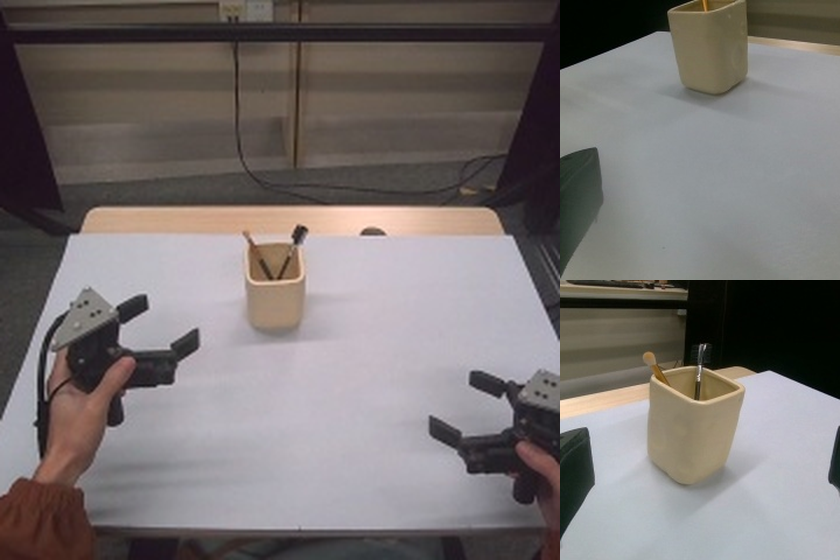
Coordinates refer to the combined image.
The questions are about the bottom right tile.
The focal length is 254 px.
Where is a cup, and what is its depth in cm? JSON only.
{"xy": [693, 431], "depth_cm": 24.2}
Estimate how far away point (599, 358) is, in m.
1.523
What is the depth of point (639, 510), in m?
0.254
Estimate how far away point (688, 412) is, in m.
0.235
